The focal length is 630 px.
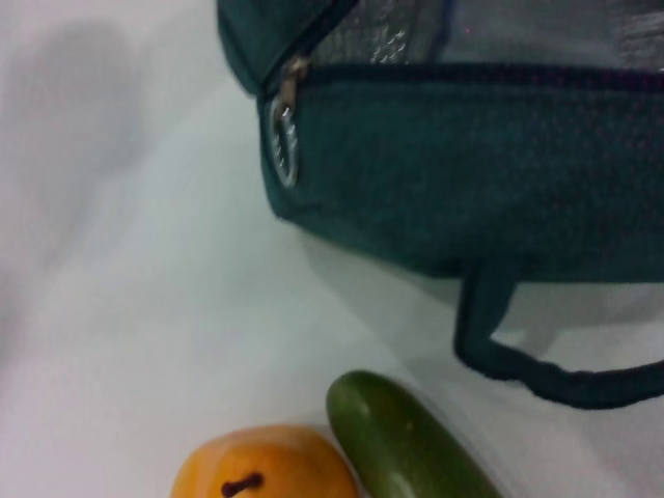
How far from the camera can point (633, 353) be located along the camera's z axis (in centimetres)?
31.7

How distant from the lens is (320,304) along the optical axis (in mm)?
336

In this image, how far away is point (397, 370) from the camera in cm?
31.7

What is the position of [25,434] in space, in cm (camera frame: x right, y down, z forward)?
(-15.7, 9.1, 31.7)

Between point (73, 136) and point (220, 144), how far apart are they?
9.6 centimetres

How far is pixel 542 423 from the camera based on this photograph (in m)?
0.302

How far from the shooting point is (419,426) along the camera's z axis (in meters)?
0.260

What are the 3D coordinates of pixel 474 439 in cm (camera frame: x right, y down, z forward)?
(6.4, 9.0, 30.1)

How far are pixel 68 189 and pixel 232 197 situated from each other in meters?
0.102

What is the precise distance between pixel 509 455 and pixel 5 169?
33.6 centimetres

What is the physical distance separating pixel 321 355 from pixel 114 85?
0.234 metres

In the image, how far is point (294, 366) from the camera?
321mm

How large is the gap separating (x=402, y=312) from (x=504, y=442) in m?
0.080

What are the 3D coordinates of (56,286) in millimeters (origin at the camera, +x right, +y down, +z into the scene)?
(-158, 20, 353)

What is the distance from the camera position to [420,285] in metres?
0.337

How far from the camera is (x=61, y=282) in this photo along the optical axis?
1.163 feet

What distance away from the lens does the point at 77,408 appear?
320 millimetres

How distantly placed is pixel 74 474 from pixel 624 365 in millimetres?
274
